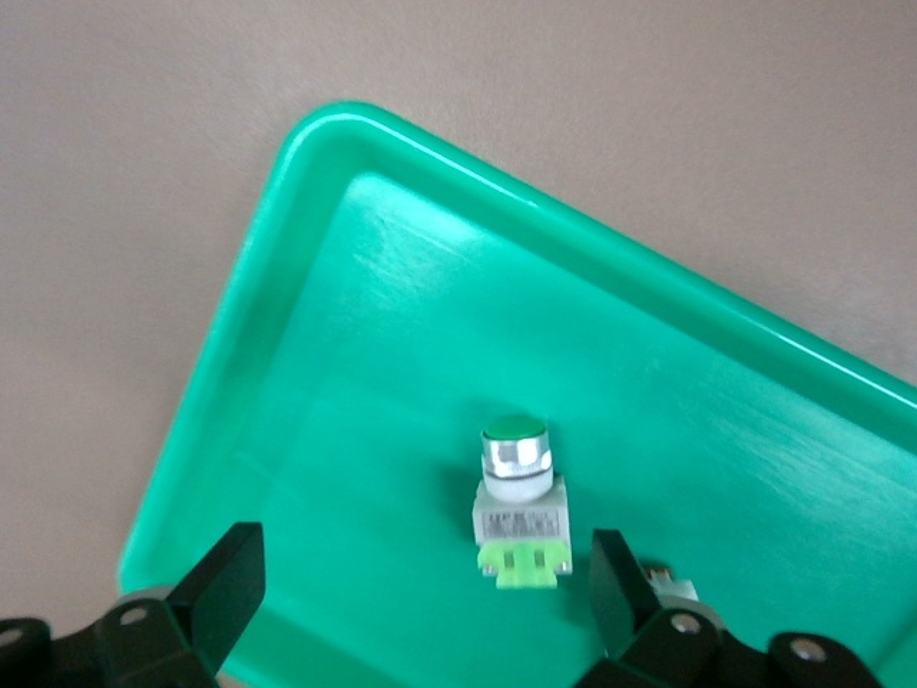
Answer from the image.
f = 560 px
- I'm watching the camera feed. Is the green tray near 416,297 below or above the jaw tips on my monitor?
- above
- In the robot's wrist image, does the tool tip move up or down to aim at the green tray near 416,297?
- up
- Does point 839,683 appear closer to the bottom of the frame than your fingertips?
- yes
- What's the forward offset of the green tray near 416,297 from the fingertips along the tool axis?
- 0.077 m
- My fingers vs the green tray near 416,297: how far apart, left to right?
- left by 0.009 m
